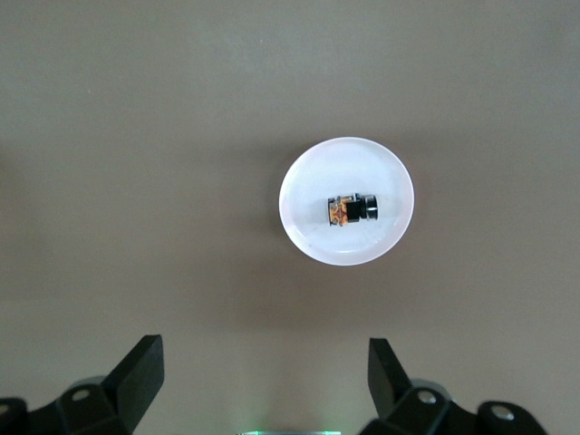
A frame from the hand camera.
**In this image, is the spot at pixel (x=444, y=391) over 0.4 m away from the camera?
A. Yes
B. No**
A

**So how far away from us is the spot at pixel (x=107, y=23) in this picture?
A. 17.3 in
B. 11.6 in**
A

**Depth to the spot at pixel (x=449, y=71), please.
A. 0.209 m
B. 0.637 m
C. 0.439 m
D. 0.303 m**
C

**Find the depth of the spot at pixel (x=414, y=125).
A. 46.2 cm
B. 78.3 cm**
A

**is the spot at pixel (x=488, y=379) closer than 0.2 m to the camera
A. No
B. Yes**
A

